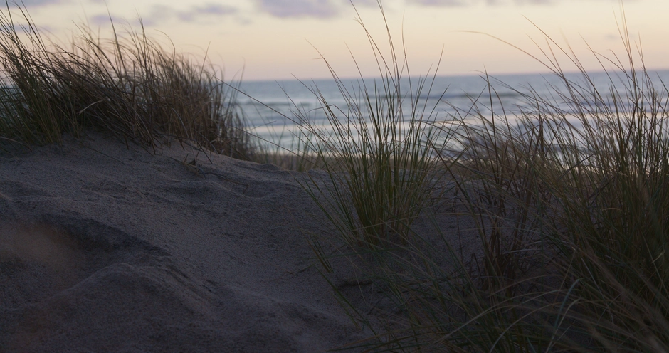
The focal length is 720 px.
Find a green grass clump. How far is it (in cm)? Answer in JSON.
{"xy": [375, 154], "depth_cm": 243.1}
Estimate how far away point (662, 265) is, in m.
1.837
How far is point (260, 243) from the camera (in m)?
2.498
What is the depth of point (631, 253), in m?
1.920
